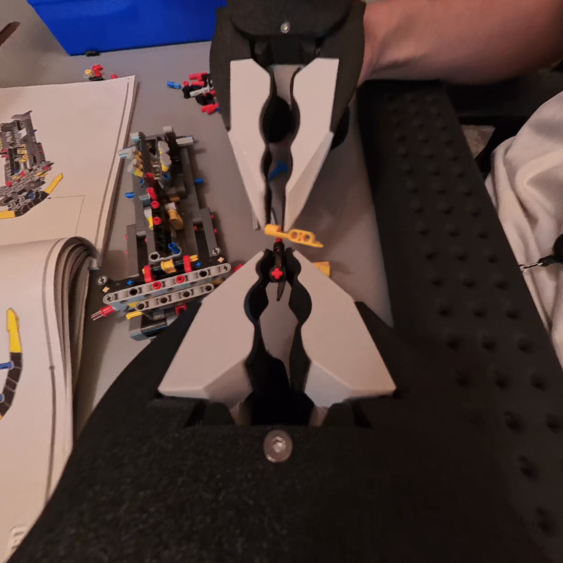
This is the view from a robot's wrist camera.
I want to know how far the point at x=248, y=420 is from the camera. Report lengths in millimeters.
151mm
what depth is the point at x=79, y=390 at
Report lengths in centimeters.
16.2cm
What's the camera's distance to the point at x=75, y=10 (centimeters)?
29.1cm
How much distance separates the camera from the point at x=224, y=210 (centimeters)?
22.2cm
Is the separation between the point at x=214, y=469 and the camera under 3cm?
no
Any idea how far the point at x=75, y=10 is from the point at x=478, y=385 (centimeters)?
56.3cm
